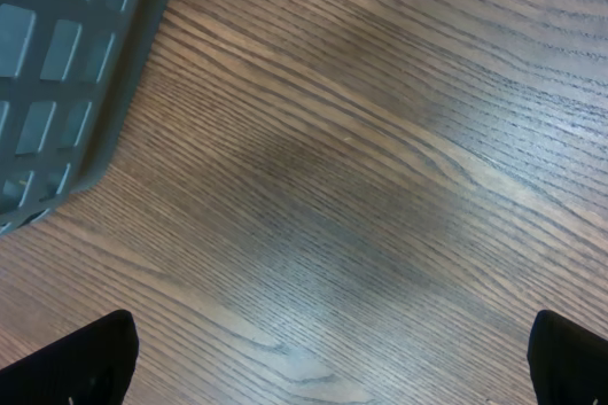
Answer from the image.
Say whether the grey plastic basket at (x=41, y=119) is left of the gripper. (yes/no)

Yes.

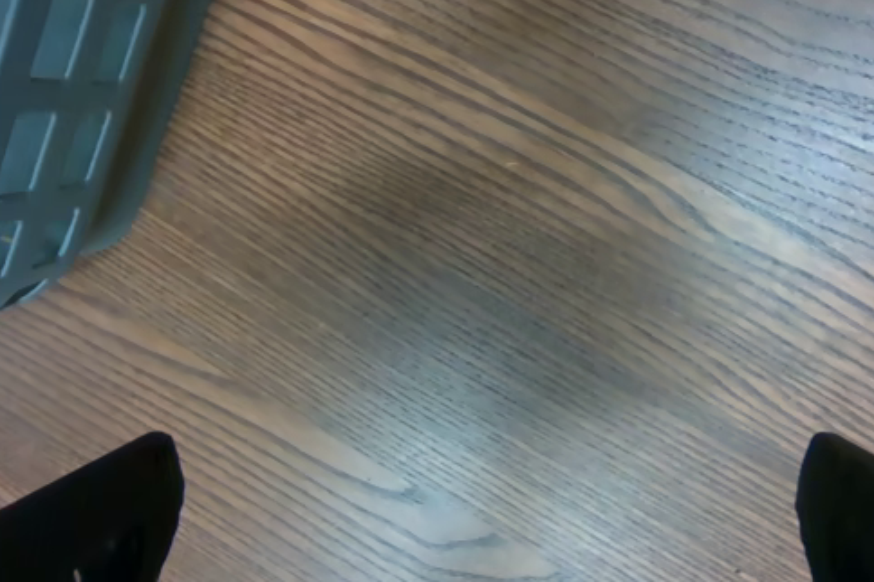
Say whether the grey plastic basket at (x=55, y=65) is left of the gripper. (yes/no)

Yes.

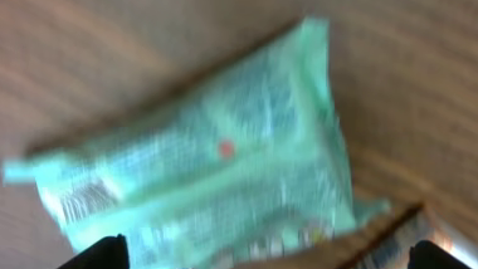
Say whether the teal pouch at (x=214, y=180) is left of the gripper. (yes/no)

Yes.

